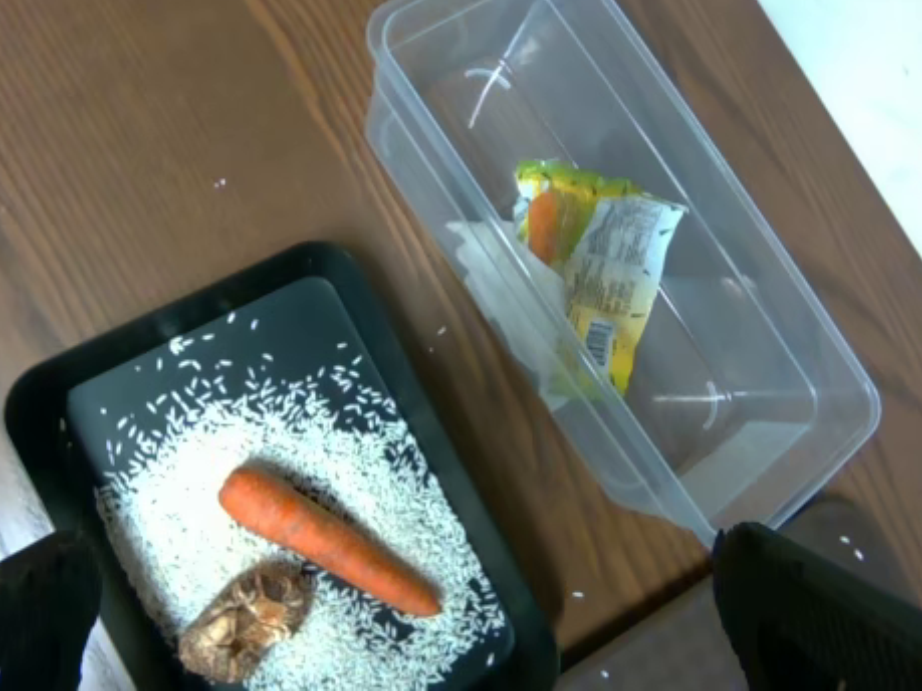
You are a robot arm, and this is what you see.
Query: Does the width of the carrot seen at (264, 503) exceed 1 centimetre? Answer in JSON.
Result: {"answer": true}
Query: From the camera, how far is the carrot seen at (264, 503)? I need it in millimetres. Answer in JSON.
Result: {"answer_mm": 332}
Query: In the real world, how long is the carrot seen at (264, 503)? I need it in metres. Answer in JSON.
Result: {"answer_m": 0.13}
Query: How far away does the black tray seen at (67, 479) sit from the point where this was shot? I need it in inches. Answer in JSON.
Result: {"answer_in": 13}
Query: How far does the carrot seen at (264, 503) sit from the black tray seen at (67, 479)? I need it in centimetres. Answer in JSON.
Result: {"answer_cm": 10}
